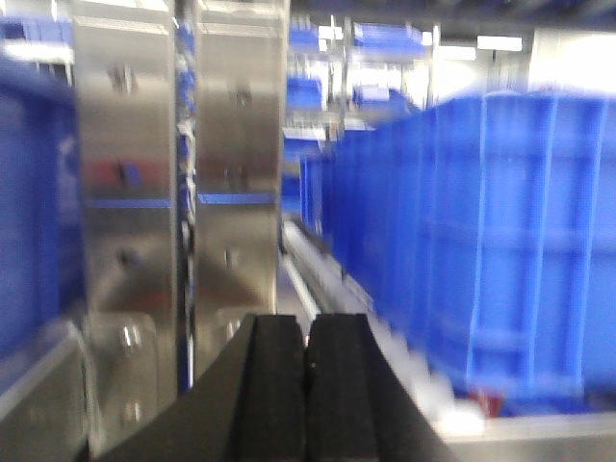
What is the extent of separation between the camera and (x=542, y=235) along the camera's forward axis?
25.1cm

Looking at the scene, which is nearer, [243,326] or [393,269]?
[243,326]

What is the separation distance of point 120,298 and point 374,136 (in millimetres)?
231

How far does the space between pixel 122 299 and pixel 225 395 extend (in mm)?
212

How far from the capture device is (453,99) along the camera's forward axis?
10.36 inches

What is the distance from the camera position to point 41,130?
28.9 centimetres

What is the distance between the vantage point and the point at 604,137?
24.9 cm

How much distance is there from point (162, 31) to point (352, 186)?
0.731ft

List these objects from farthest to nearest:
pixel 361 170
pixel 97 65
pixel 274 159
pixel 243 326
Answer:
pixel 361 170 > pixel 274 159 > pixel 97 65 > pixel 243 326

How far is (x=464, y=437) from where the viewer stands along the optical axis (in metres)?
0.297

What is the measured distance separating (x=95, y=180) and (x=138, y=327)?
0.287 feet

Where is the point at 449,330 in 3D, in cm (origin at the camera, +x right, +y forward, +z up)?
(8.8, 27.5, -7.1)

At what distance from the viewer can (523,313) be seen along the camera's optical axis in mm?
254

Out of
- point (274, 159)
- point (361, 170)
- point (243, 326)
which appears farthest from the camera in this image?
point (361, 170)

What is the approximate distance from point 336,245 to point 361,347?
1.183 feet

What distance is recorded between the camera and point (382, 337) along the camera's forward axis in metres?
0.421

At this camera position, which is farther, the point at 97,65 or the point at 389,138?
the point at 389,138

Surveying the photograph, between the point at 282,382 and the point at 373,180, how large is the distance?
32.8 centimetres

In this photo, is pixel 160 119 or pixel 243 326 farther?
pixel 160 119

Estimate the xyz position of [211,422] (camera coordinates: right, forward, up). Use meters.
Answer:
(-0.013, 0.073, -0.033)

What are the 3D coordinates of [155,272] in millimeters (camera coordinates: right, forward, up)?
(-79, 268, -37)

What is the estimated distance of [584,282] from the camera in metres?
0.255

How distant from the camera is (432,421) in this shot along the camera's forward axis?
304 millimetres
